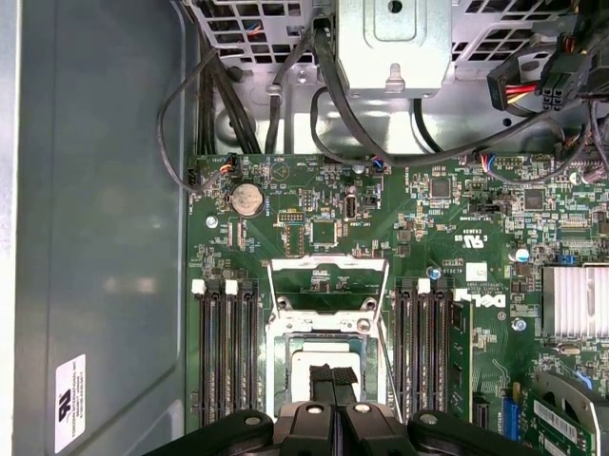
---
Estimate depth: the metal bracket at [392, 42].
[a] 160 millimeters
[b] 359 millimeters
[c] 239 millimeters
a

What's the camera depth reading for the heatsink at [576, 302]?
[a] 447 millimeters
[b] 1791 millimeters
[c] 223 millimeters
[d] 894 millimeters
c

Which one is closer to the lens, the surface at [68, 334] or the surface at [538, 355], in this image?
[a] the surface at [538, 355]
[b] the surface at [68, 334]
b

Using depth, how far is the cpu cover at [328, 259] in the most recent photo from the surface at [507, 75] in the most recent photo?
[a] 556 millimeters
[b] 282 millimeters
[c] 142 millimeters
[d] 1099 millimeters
c

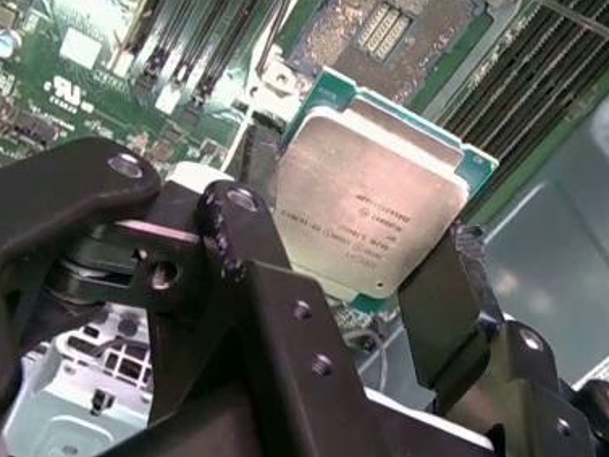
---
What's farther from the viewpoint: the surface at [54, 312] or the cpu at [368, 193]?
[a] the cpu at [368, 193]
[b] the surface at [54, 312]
a

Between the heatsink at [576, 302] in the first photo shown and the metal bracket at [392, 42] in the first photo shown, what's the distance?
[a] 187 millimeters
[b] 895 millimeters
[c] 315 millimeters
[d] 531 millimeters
a

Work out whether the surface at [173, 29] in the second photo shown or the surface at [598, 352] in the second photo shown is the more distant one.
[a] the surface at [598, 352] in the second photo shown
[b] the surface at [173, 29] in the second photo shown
b

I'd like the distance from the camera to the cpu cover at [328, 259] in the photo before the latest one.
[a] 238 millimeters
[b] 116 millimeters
a

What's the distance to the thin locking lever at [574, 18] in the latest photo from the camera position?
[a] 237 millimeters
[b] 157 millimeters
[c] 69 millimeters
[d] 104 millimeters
a

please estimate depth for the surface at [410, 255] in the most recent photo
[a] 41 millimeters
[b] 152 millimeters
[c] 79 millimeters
b

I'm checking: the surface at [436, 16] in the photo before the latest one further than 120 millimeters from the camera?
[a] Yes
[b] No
a

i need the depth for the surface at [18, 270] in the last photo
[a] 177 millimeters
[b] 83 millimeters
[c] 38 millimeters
b

